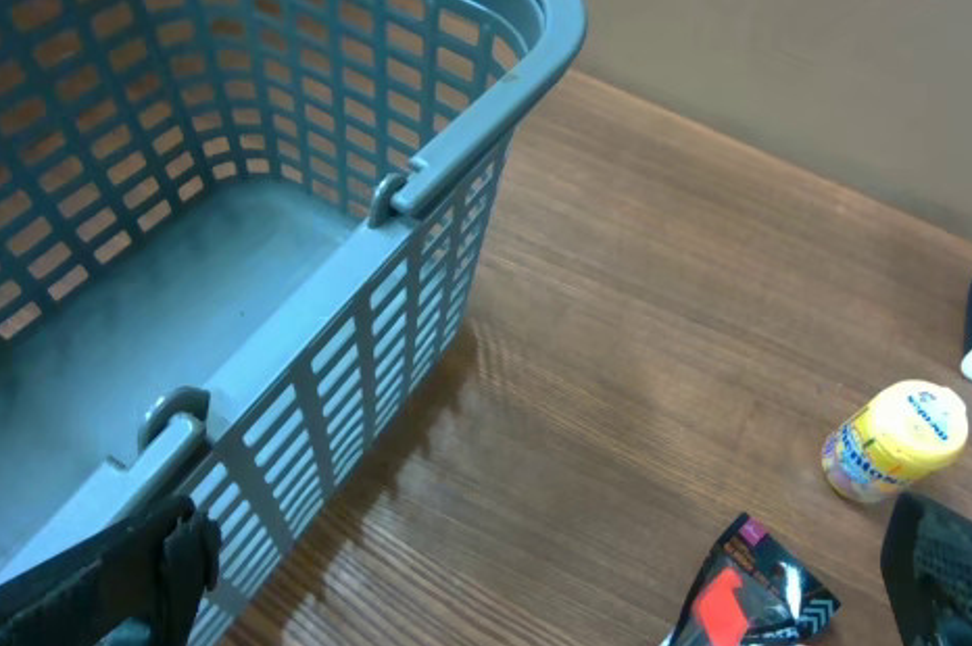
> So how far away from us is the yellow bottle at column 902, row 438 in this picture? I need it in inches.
That's 16.7 in.
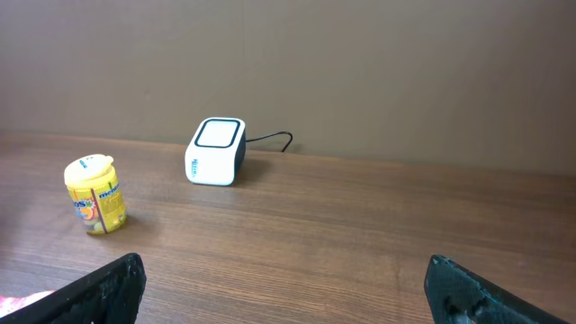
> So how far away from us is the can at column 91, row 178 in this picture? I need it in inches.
That's 14.3 in.
